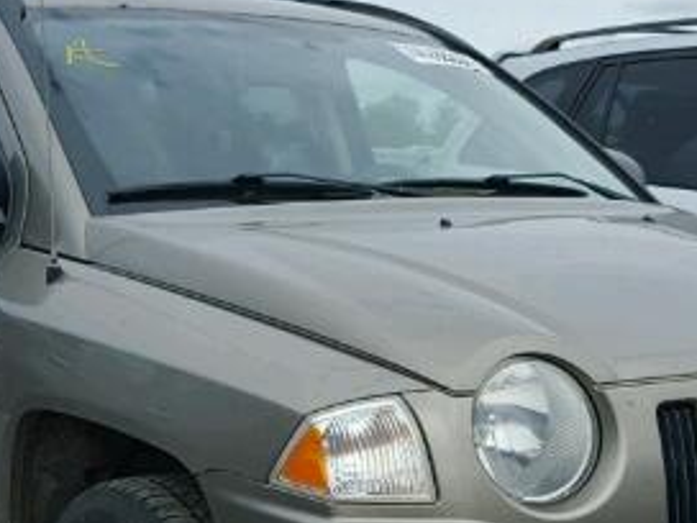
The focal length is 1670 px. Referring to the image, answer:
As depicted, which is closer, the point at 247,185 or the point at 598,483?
the point at 598,483

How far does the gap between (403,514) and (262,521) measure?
24 centimetres

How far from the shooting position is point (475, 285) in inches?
114

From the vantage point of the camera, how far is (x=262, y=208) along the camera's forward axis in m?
3.49

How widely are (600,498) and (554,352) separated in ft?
0.81

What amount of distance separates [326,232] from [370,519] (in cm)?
92

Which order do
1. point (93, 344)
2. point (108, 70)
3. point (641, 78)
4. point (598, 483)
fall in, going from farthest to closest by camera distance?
1. point (641, 78)
2. point (108, 70)
3. point (93, 344)
4. point (598, 483)

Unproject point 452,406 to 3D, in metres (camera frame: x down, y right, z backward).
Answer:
(0.22, 0.16, -2.56)

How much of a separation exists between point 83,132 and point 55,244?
28 cm

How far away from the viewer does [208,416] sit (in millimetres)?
2748

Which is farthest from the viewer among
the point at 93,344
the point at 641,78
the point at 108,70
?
the point at 641,78

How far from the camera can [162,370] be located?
288 cm

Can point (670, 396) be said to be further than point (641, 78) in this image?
No

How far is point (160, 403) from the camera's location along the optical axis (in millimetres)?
2859

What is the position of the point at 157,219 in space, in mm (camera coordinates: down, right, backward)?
(-83, -377, -3335)

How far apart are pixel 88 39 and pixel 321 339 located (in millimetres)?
1319

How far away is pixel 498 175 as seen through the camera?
404 centimetres

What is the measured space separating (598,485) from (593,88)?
4437mm

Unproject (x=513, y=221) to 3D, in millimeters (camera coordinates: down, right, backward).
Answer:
(-84, 353, -3571)

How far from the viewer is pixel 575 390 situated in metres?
2.63

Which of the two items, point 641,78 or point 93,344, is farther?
point 641,78

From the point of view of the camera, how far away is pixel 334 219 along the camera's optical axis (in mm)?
3454

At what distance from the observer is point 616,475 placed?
8.38 ft
